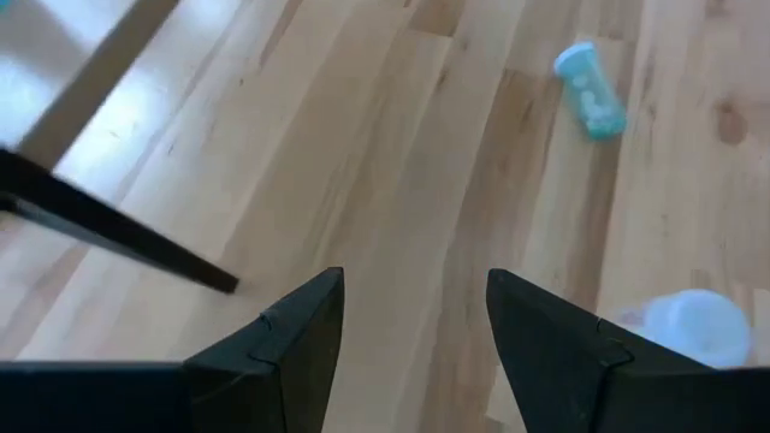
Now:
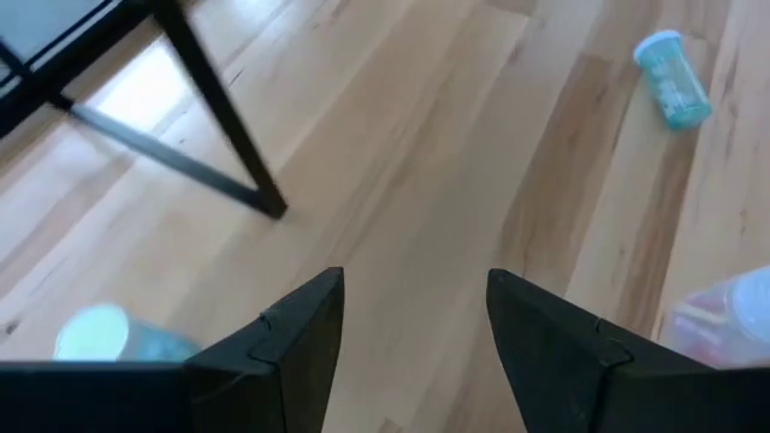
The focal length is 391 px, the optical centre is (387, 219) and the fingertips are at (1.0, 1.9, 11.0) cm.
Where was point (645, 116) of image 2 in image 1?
[570, 128]
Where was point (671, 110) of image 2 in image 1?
[592, 122]
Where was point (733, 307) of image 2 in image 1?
[648, 327]
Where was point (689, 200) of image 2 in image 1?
[616, 211]
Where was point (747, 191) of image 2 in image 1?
[668, 194]
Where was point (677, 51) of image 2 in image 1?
[593, 64]
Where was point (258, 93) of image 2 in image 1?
[193, 164]
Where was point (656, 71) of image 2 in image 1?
[576, 83]
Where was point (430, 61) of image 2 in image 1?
[360, 99]
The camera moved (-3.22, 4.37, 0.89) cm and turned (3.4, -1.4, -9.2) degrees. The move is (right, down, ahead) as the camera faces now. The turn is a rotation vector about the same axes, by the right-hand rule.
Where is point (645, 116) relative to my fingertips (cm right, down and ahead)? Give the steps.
In image 1: (570, 128)
Lens distortion: small
Without the rotation = (570, 128) rotated by (-3.4, 1.4, 9.2) degrees = (590, 182)
Parallax in y = 182 − 116 = 66 px
Pixels from centre = 182 − 219 = -37 px
Depth = (focal length × move down − pixels from centre × move ahead) ÷ parallax = (391 × 4.37 − (-37) × 0.89) ÷ 66 = (1708.67 − (-32.93)) ÷ 66 = 1741.6 ÷ 66 = 26.4 cm
Right of the camera ≈ 17.6 cm
Down from the camera ≈ -7.1 cm
Offset = (right, down, depth) − fingertips = (17.6, -7.1, 26.4) − (1.0, 1.9, 11.0) = (16.6, -9.0, 15.4) cm
Between the fingers? no
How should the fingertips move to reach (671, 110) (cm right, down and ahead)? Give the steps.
In image 1: (592, 122)
Lens distortion: small
Without the rotation = (592, 122) rotated by (-3.4, 1.4, 9.2) degrees = (613, 180)
Parallax in y = 180 − 110 = 70 px
Pixels from centre = 180 − 219 = -39 px
Depth = (focal length × move down − pixels from centre × move ahead) ÷ parallax = (391 × 4.37 − (-39) × 0.89) ÷ 70 = (1708.67 − (-34.71)) ÷ 70 = 1743.38 ÷ 70 = 24.9 cm
Right of the camera ≈ 18.4 cm
Down from the camera ≈ -7.1 cm
Offset = (right, down, depth) − fingertips = (18.4, -7.1, 24.9) − (1.0, 1.9, 11.0) = (17.4, -9.0, 13.9) cm
Between the fingers? no
